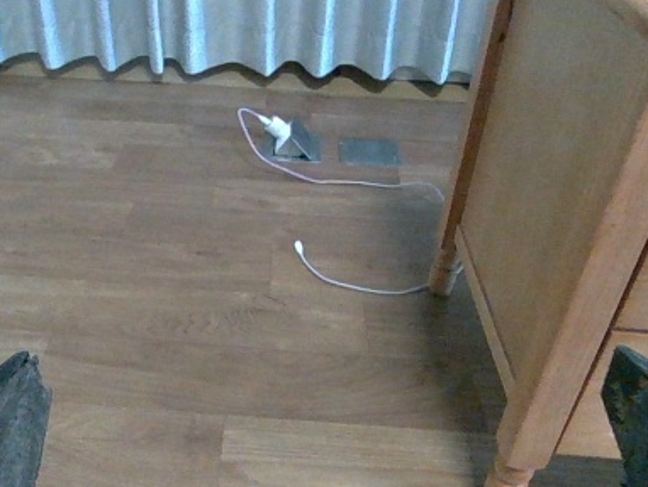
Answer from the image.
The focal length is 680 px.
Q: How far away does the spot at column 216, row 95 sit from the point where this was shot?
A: That's 1.57 metres.
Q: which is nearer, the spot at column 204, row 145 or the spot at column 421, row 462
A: The spot at column 421, row 462, it seems.
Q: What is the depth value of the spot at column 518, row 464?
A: I'd say 0.65 metres.
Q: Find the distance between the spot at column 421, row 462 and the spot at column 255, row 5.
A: I get 1.15 metres.
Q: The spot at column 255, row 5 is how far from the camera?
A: Depth: 1.55 metres.
